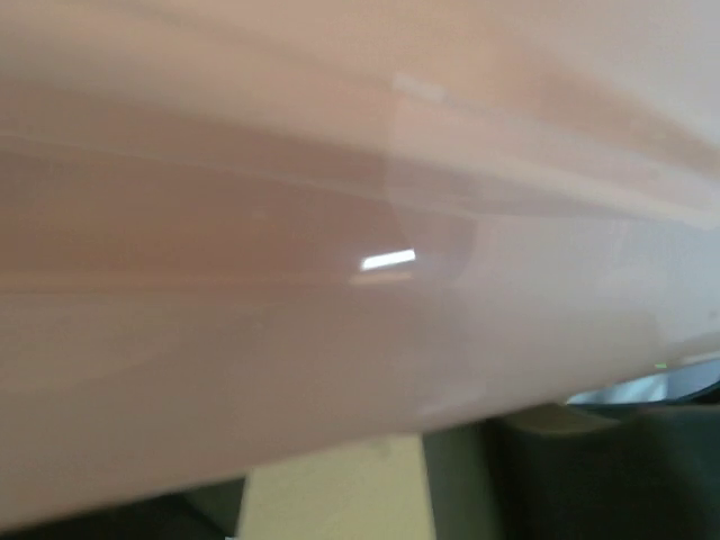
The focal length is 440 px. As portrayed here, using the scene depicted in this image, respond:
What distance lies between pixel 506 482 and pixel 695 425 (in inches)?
1.46

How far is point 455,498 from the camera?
0.099 meters

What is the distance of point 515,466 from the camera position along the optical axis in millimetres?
63

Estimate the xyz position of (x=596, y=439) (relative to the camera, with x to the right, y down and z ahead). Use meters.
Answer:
(0.024, 0.016, 0.044)

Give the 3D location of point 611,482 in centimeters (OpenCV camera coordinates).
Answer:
(2.6, 2.2, 4.6)

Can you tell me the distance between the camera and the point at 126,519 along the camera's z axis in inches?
2.47

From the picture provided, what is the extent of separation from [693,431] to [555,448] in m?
0.018

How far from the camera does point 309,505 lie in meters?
0.283

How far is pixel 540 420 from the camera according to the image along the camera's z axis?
6.8 cm

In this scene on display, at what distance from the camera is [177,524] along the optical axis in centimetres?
7.6

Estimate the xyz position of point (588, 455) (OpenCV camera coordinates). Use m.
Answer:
(0.024, 0.019, 0.046)

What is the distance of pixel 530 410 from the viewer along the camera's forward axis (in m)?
0.077

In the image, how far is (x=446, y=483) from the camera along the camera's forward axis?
108 millimetres

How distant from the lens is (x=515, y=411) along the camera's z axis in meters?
0.076
